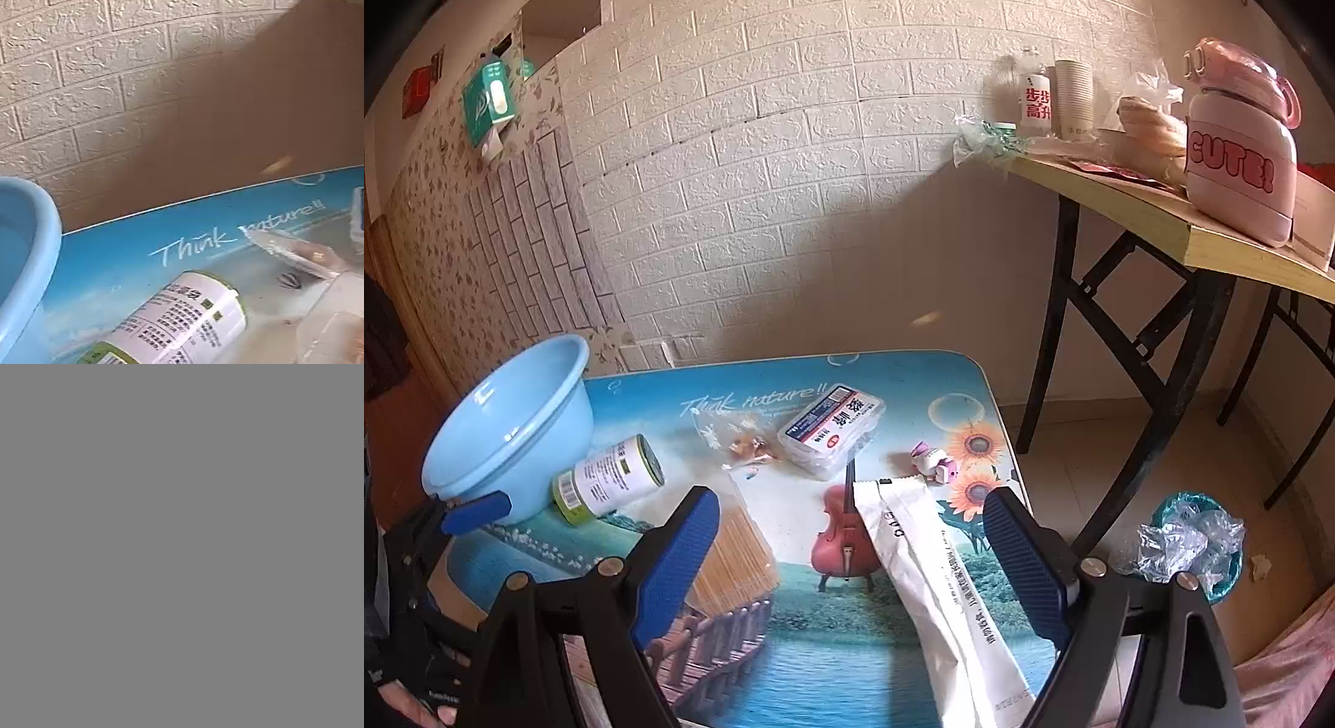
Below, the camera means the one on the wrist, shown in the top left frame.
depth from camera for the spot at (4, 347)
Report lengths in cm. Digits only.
12.4
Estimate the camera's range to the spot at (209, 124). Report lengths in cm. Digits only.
80.3
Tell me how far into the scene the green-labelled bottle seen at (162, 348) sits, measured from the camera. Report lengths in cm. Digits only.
17.3
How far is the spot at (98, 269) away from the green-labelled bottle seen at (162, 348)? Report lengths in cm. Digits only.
15.2
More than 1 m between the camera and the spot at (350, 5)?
no
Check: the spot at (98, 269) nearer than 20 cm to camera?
no
